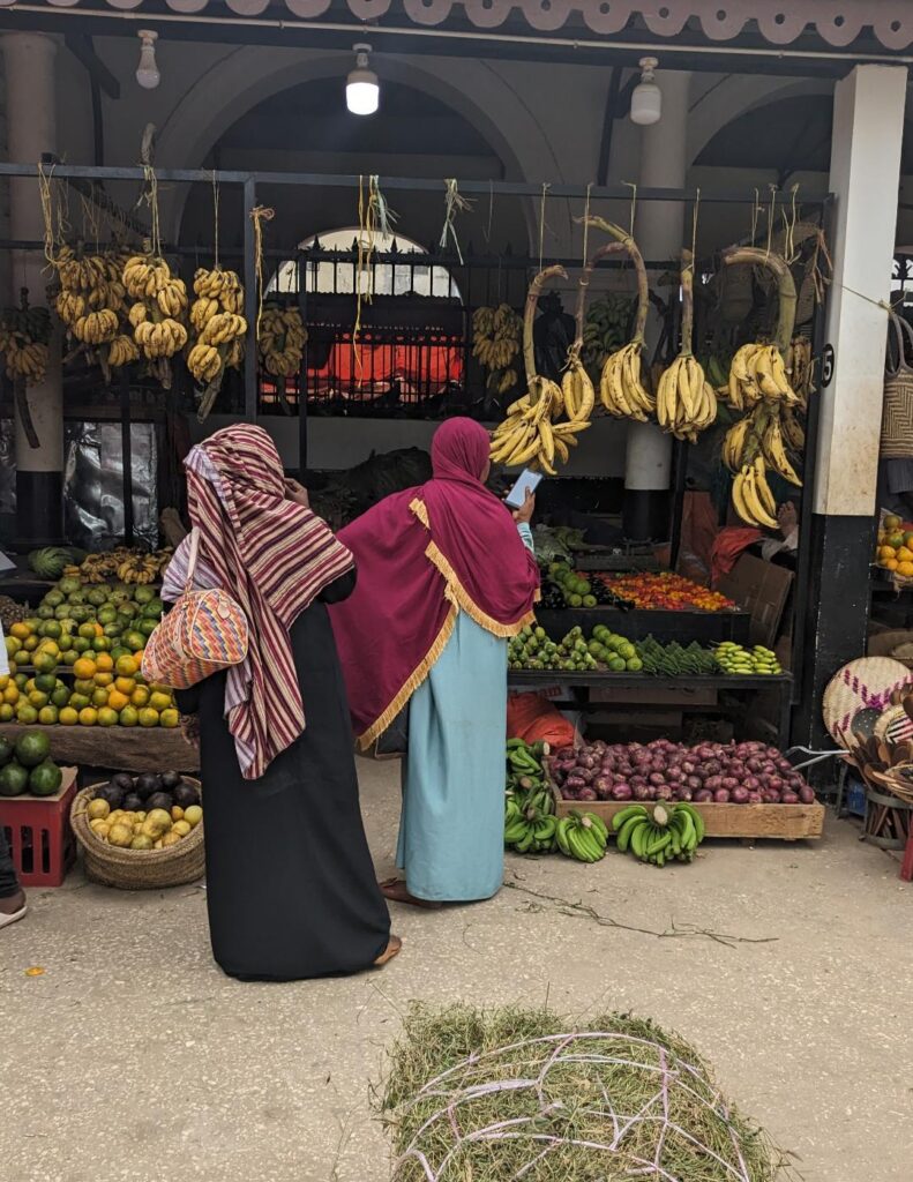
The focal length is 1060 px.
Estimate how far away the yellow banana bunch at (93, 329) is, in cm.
649.6
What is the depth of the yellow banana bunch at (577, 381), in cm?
543.8
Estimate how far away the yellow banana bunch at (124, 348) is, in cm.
671.5
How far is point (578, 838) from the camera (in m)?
4.660
